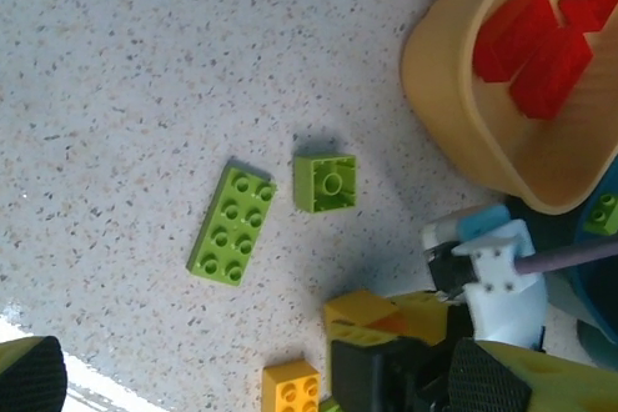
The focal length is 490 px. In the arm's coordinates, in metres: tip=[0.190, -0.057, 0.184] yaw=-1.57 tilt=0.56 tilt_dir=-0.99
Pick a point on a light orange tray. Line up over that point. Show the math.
Light orange tray: at (548, 164)
Where the gripper would land: (98, 199)
Offset right in the image ≈ 0.316 m
Offset up in the image ≈ 0.003 m
Image right, in the arm's axes = (cos(yaw), sin(yaw)) = (cos(-1.57), sin(-1.57)) = (0.001, -1.000)
Image up, in the arm's axes = (-sin(yaw), cos(yaw)) = (1.000, 0.001)
Move = offset right · image right + offset up · image up = 0.316 · (0.001, -1.000) + 0.003 · (1.000, 0.001) = (0.003, -0.316) m
Goal = tip + move = (0.190, -0.057) + (0.003, -0.316) = (0.193, -0.373) m
Length of the move = √(0.003² + (-0.316)²) = 0.316 m
Lined up before the move (within 0.02 m)? 0.316 ≥ 0.02, so no
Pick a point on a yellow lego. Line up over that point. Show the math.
Yellow lego: at (291, 385)
Where the gripper would land: (98, 199)
Offset right in the image ≈ 0.104 m
Offset up in the image ≈ -0.122 m
Image right, in the arm's axes = (cos(yaw), sin(yaw)) = (cos(-1.57), sin(-1.57)) = (0.001, -1.000)
Image up, in the arm's axes = (-sin(yaw), cos(yaw)) = (1.000, 0.001)
Move = offset right · image right + offset up · image up = 0.104 · (0.001, -1.000) + (-0.122) · (1.000, 0.001) = (-0.122, -0.104) m
Goal = tip + move = (0.190, -0.057) + (-0.122, -0.104) = (0.068, -0.161) m
Length of the move = √((-0.122)² + (-0.104)²) = 0.160 m
Lined up before the move (within 0.02 m)? 0.160 ≥ 0.02, so no
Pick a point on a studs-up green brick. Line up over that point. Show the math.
Studs-up green brick: at (244, 195)
Where the gripper would land: (98, 199)
Offset right in the image ≈ 0.077 m
Offset up in the image ≈ -0.003 m
Image right, in the arm's axes = (cos(yaw), sin(yaw)) = (cos(-1.57), sin(-1.57)) = (0.001, -1.000)
Image up, in the arm's axes = (-sin(yaw), cos(yaw)) = (1.000, 0.001)
Move = offset right · image right + offset up · image up = 0.077 · (0.001, -1.000) + (-0.003) · (1.000, 0.001) = (-0.003, -0.077) m
Goal = tip + move = (0.190, -0.057) + (-0.003, -0.077) = (0.187, -0.134) m
Length of the move = √((-0.003)² + (-0.077)²) = 0.077 m
Lined up before the move (within 0.02 m)? 0.077 ≥ 0.02, so no
